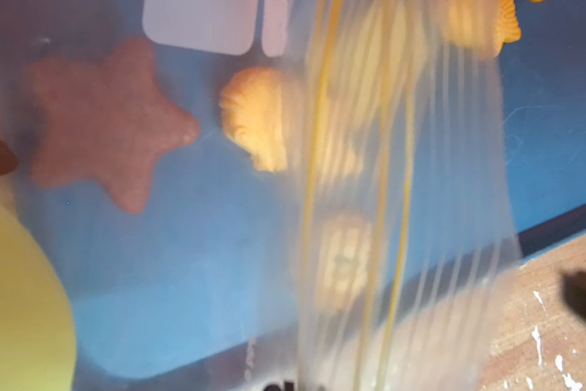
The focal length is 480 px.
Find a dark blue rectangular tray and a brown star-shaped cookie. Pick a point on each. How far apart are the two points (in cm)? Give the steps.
Dark blue rectangular tray: pixel (168, 353), depth ≈ 17.0 cm
Brown star-shaped cookie: pixel (111, 122), depth ≈ 15.7 cm
Offset in the image plane ≈ 7.8 cm
Depth offset = 17.0 - 15.7 = 1.3 cm
Straight-line distance = √(offset in the image plane² + depth offset²) = √(7.8² + 1.3²) = 7.9 cm
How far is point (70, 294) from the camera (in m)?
0.157
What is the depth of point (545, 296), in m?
0.276
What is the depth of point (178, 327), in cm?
17.2
